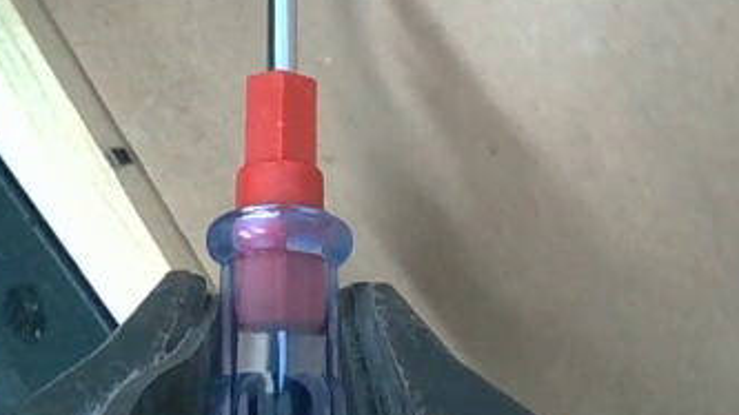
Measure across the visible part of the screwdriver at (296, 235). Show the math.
Physical size ≈ 1.9 cm
Opposite edges: (209, 234), (351, 237)
Size in pixels = √((351 - 209)² + (237 - 234)²) = 142 px
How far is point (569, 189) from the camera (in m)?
0.164
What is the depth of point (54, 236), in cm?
23.8
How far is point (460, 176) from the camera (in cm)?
17.4
